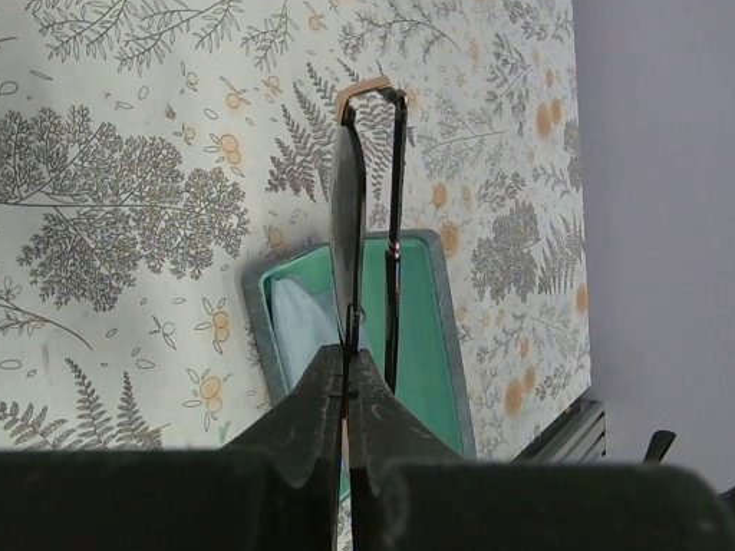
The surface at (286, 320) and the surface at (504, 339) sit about 0.313 m from each other.
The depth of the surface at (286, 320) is 0.313 m.
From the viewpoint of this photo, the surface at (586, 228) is 0.756 m away.
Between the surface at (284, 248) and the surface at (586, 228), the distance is 0.543 m.
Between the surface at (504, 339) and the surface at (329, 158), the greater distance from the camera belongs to the surface at (504, 339).
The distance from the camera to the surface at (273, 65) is 0.329 m.
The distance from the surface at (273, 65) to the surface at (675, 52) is 0.551 m.
